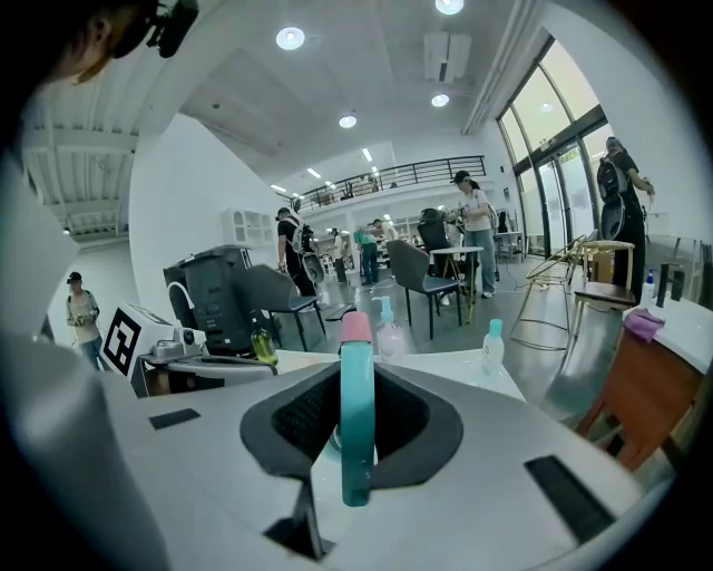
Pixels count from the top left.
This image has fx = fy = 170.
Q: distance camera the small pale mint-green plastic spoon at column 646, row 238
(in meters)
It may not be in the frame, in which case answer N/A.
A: N/A
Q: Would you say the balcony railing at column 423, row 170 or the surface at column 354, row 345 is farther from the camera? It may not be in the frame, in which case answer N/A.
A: The farther one is the balcony railing at column 423, row 170.
